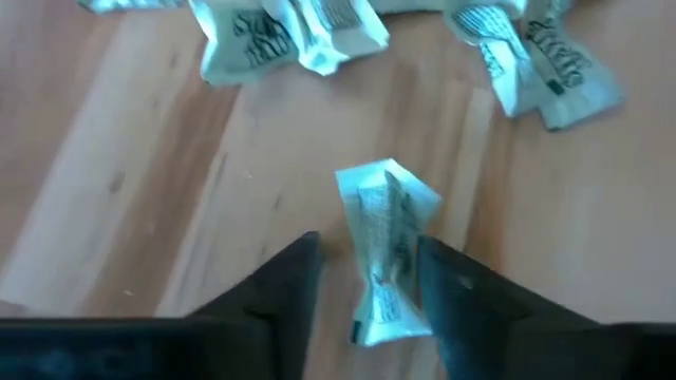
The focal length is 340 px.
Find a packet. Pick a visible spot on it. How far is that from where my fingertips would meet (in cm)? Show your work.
Where the fingertips would meet: at (372, 253), depth ≈ 11.0 cm
Packet: at (391, 202), depth ≈ 10.8 cm
Forward = object depth - fingertip depth = 10.8 - 11.0 = -0.2 cm
Right of the fingertips ≈ 0.6 cm
Down from the fingertips ≈ -1.6 cm
Straight-line distance = sqrt(forward^2 + right^2 + down^2) = sqrt((-0.2)^2 + 0.6^2 + (-1.6)^2) = 1.7 cm
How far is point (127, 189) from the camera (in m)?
0.105
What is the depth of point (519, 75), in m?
0.121
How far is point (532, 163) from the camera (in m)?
0.126
